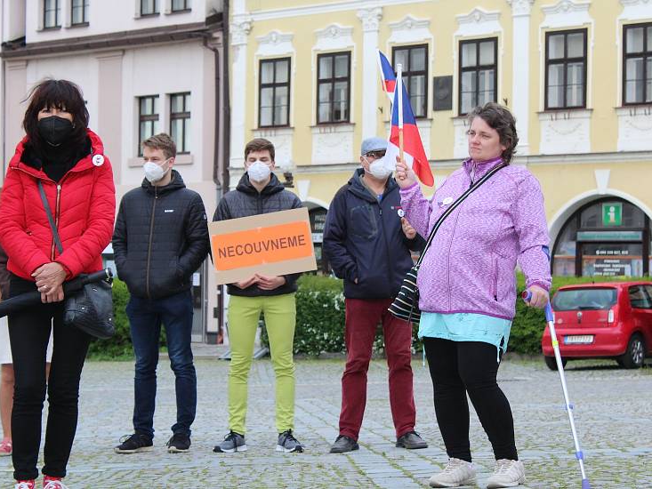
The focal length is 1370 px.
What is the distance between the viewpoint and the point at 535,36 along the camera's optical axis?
29939mm

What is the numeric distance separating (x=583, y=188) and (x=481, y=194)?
23.0 metres

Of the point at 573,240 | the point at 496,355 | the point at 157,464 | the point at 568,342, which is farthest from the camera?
the point at 573,240

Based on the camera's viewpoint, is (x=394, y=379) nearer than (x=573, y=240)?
Yes

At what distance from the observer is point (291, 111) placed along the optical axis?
33625 millimetres

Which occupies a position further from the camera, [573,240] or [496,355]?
[573,240]

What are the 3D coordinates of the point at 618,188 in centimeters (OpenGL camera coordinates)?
(621, 118, -2906)

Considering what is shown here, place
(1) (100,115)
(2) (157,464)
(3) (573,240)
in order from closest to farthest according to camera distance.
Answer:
(2) (157,464), (3) (573,240), (1) (100,115)

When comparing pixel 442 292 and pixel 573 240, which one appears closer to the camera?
pixel 442 292

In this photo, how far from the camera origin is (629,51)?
94.8 ft

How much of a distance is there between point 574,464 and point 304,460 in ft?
5.24

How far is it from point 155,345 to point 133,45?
28.0m

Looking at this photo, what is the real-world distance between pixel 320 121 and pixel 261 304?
2442 cm

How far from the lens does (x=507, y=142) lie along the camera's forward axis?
706cm

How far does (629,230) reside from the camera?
95.5 feet

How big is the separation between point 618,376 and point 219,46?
60.5ft

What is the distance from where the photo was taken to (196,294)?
34905 mm

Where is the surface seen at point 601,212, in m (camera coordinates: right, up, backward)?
(5.99, 0.69, -29.72)

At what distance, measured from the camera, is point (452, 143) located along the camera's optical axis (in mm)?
31392

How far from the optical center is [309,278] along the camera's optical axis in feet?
81.3

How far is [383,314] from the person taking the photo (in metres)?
9.06

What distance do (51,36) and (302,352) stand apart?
17828 millimetres

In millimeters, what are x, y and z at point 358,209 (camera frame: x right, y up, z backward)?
(211, 232, -9031)
